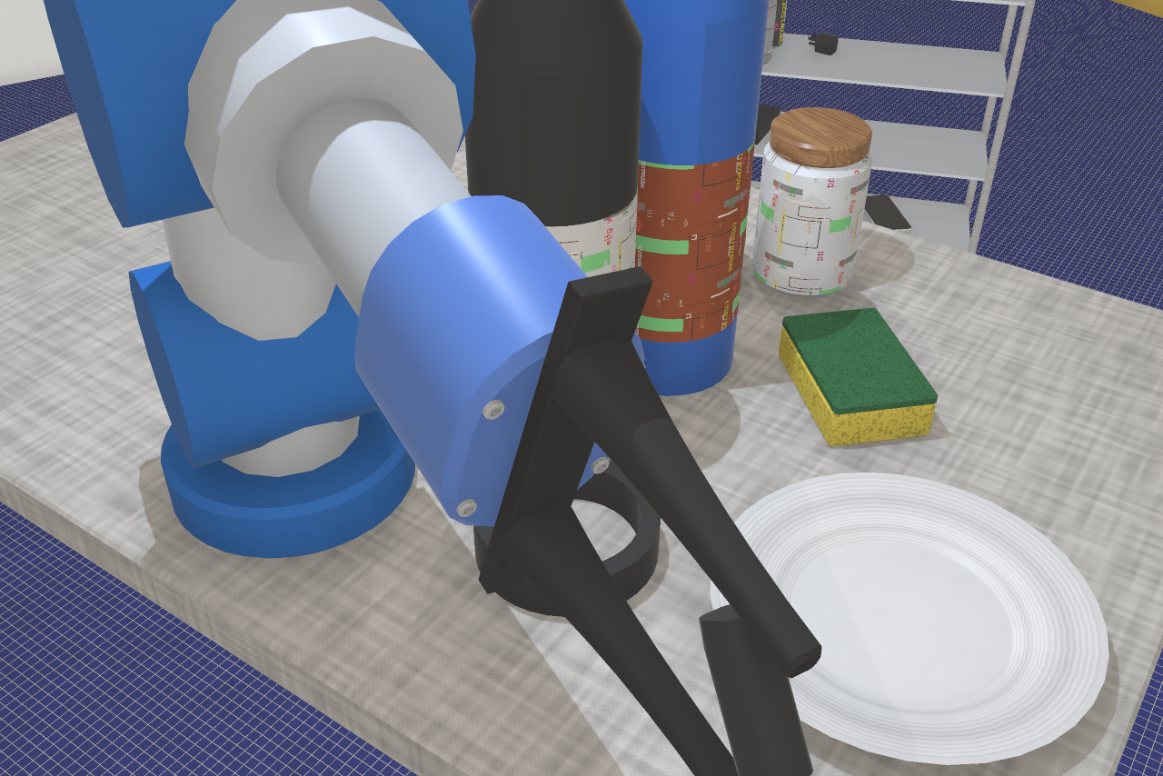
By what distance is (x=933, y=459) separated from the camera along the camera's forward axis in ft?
2.195

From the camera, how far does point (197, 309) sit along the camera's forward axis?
1.771 feet

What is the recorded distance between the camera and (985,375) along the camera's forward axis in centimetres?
73.5

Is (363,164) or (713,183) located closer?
(363,164)

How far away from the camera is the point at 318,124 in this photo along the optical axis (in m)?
0.318

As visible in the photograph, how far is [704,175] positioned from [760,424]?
15.7cm

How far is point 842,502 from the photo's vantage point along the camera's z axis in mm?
621

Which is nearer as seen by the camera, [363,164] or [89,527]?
[363,164]

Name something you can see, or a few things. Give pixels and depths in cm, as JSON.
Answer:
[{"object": "jar", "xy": [811, 201], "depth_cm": 75.6}, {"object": "plate", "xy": [929, 618], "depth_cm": 56.7}]

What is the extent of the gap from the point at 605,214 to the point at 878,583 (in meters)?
0.230

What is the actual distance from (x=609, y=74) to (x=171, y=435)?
304mm

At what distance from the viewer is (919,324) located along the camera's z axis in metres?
0.781

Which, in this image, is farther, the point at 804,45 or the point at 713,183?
the point at 804,45

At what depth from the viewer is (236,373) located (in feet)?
1.779

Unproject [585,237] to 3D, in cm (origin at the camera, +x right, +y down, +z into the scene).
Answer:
(0.2, -7.5, 57.6)

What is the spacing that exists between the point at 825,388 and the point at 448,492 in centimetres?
43.5

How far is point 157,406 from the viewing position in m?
0.705

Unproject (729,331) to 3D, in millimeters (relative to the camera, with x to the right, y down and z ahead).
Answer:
(90, -35, 711)
